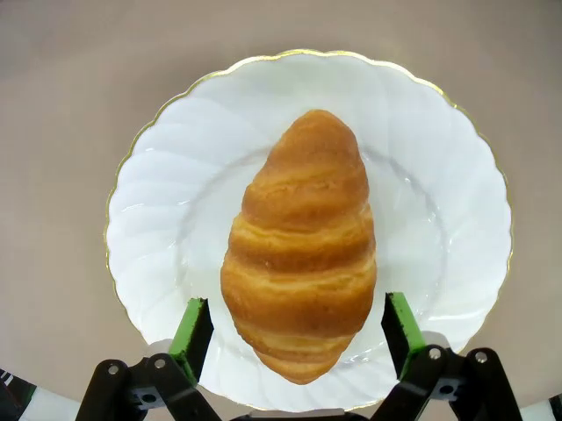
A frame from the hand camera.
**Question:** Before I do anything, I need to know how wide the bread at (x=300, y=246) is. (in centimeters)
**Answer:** Somewhere near 6.2 centimeters.

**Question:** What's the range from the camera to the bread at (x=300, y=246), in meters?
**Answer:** Its depth is about 0.115 meters.

